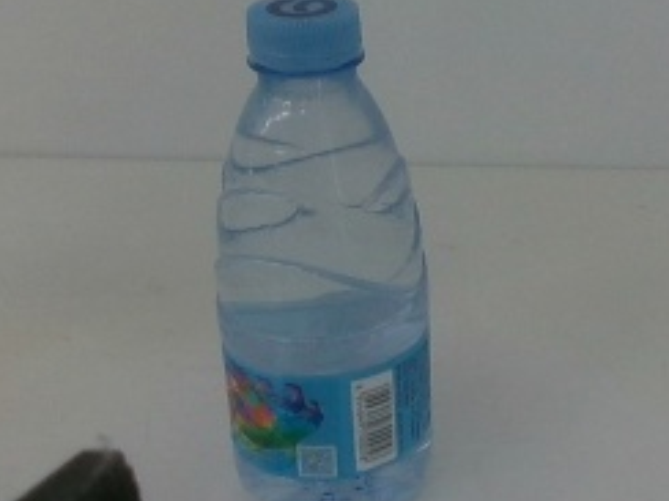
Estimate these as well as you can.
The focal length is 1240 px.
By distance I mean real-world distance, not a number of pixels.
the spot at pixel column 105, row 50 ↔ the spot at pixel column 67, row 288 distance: 15 cm.
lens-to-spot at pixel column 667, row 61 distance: 60 cm.
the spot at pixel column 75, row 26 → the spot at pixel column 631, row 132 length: 29 cm.
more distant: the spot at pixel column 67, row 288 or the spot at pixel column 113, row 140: The spot at pixel column 113, row 140.
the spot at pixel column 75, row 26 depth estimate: 64 cm.
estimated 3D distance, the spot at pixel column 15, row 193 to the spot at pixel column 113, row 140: 6 cm.
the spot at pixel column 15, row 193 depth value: 64 cm.
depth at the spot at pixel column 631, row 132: 62 cm.
